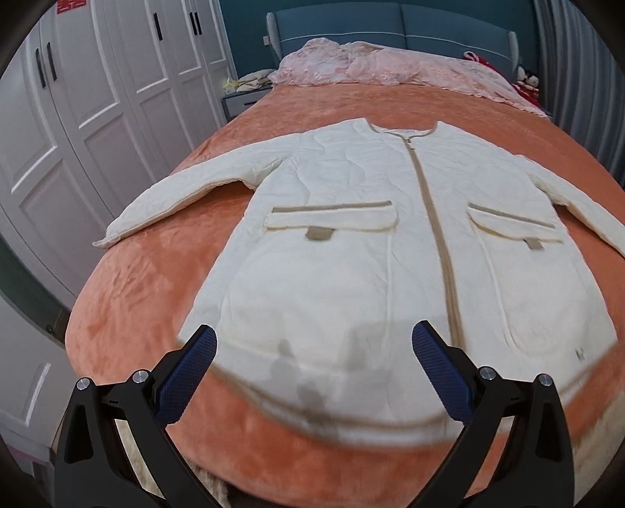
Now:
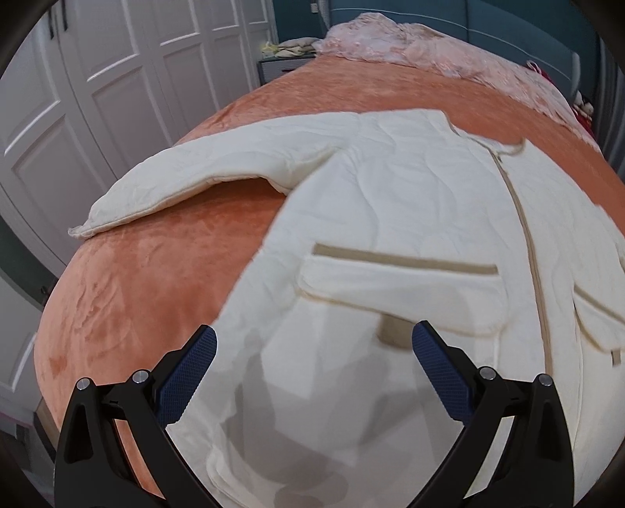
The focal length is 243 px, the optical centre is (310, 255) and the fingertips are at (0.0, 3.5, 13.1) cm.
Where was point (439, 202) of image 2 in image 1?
[351, 175]
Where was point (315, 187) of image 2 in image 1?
[271, 181]
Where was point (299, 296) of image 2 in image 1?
[266, 230]
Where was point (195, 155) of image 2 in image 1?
[191, 177]
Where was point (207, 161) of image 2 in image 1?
[202, 179]
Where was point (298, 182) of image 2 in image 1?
[261, 181]
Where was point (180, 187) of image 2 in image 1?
[187, 194]
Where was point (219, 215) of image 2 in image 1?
[215, 209]
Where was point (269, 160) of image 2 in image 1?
[243, 170]
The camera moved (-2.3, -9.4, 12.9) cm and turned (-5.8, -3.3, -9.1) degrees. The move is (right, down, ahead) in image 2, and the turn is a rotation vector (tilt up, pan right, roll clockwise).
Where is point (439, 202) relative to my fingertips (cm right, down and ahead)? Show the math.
Match in image 1: (351, 175)
Lens distortion: too large to triangulate
Depth ≈ 21.3 cm
Right of the camera ≈ 12.8 cm
Down from the camera ≈ -5.3 cm
Offset = (right, down, depth) − fingertips = (12.8, -5.3, 21.3) − (0.0, 3.5, 13.1) = (12.8, -8.8, 8.2) cm
Between the fingers? no
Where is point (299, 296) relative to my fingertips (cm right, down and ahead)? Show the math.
Match in image 1: (266, 230)
Lens distortion: small
Without the rotation = (266, 230) rotated by (5.8, 3.3, 9.1) degrees = (286, 200)
Parallax in y = 200 − 296 = -96 px
Pixels from centre = 200 − 255 = -55 px
Depth = (focal length × move down − pixels from centre × move ahead) ÷ parallax = (243 × (-9.4) − (-55) × 12.9) ÷ (-96) = (-2284.2 − (-709.5)) ÷ (-96) = -1574.7 ÷ (-96) = 16.4 cm
Right of the camera = (x − centre x) × depth ÷ focal length = (299 − 310) × 16.4 ÷ 243 = -0.7 cm
Down from the camera = (y − centre y) × depth ÷ focal length = (296 − 255) × 16.4 ÷ 243 = 2.8 cm
Offset = (right, down, depth) − fingertips = (-0.7, 2.8, 16.4) − (0.0, 3.5, 13.1) = (-0.7, -0.7, 3.3) cm
Between the fingers? no
